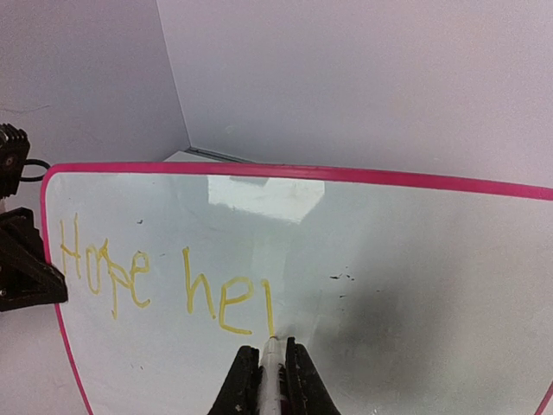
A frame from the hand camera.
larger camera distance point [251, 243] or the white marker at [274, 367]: Point [251, 243]
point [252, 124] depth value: 63.8 cm
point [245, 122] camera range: 64.7 cm
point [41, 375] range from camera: 29.0 cm
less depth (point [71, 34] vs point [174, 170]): Point [174, 170]
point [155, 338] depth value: 14.9 cm
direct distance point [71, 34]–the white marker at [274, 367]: 68.2 cm
